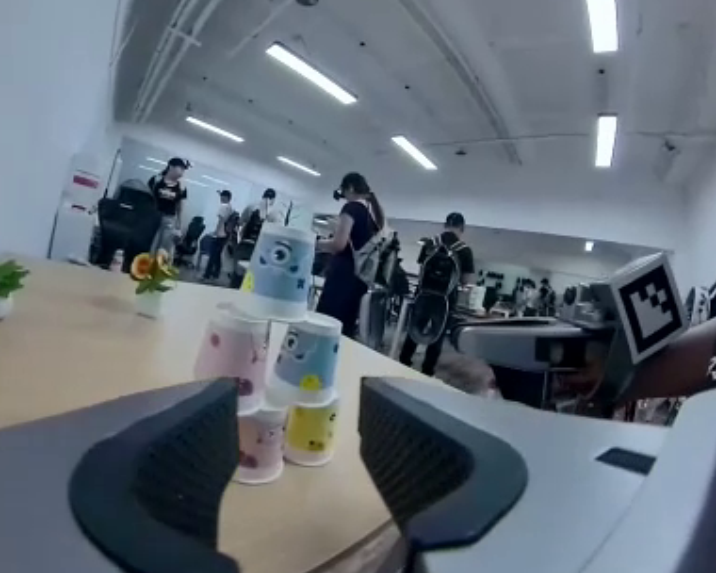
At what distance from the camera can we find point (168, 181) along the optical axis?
2553 mm

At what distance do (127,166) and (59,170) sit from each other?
3.484 meters

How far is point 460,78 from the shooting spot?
2.900 m

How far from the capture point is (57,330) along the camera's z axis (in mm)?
314

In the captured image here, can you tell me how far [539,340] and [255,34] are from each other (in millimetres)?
3328

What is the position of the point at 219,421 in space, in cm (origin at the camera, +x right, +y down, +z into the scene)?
(-4.2, 4.5, 8.2)

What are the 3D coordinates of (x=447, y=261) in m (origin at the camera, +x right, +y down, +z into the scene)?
(0.810, -0.216, 2.573)

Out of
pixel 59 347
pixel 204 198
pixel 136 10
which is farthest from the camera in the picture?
pixel 204 198

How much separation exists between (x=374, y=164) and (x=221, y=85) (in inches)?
143.26

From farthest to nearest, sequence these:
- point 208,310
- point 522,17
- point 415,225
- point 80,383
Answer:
point 415,225
point 522,17
point 208,310
point 80,383

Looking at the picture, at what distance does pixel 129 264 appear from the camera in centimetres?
170.9

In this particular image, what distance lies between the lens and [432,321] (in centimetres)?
260.0

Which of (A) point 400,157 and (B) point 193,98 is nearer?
(B) point 193,98

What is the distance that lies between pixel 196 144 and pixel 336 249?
4.343m

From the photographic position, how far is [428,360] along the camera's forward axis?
107.97 inches

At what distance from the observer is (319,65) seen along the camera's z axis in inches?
128.48

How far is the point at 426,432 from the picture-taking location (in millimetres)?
77

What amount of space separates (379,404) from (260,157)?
19.078 ft

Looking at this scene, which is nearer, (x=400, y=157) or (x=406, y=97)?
(x=406, y=97)

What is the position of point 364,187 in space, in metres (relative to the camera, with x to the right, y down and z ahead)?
(0.064, -0.735, 2.051)

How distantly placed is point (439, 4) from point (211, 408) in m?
3.342

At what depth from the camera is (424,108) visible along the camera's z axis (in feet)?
13.263

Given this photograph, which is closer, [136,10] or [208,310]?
[208,310]
